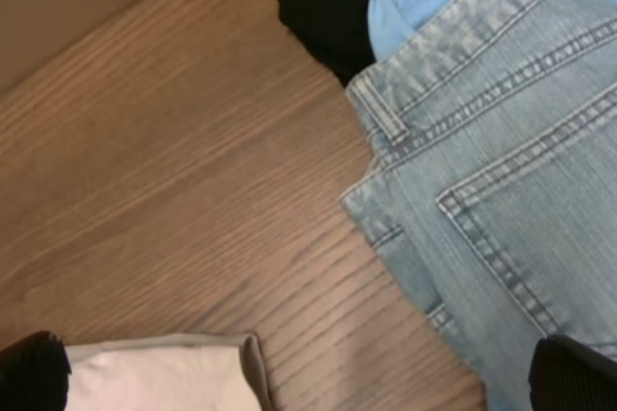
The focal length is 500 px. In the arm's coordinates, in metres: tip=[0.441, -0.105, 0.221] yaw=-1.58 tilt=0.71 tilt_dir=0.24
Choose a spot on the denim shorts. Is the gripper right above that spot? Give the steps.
Denim shorts: at (568, 202)
Going straight down, the gripper lands at: (373, 325)
Error right in the image ≈ 0.105 m
Error up in the image ≈ 0.064 m
Image right, in the arm's axes = (cos(yaw), sin(yaw)) = (cos(-1.58), sin(-1.58)) = (-0.009, -1.000)
Image up, in the arm's axes = (-sin(yaw), cos(yaw)) = (1.000, -0.009)
Move = error right * image right + error up * image up = 0.105 * (-0.009, -1.000) + 0.064 * (1.000, -0.009) = (0.063, -0.106) m
Goal = tip + move = (0.441, -0.105) + (0.063, -0.106) = (0.504, -0.211) m
Length of the move = sqrt(0.063^2 + (-0.106)^2) = 0.123 m
Lined up (within 0.02 m)? 0.123 >= 0.02, so no
